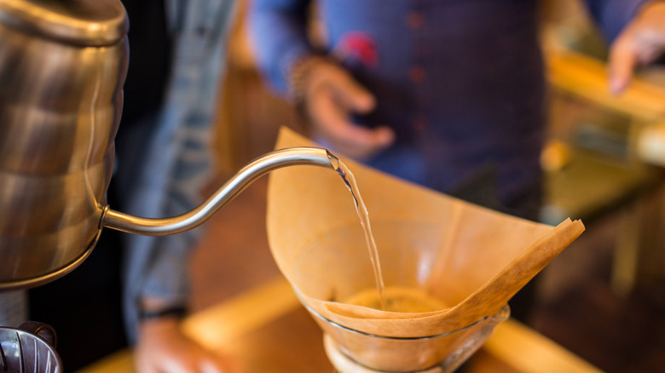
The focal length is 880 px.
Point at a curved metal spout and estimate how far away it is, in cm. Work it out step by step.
Location: (221, 193)
Endpoints: (103, 226), (326, 151)
Span in the image = sqrt((326 - 103)^2 + (226 - 151)^2) = 235 px
True span: about 11.9 cm
Distance = focal length * true span / span in the image = 880 * 11.9 / 235 = 44.6 cm
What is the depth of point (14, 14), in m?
0.374
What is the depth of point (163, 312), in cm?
77.5
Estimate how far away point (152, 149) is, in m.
0.757
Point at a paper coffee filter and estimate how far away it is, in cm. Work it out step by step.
Location: (405, 248)
Endpoints: (267, 222), (538, 271)
Span in the image = sqrt((538 - 267)^2 + (271 - 222)^2) = 275 px
True span: about 16.9 cm
Distance = focal length * true span / span in the image = 880 * 16.9 / 275 = 54.1 cm
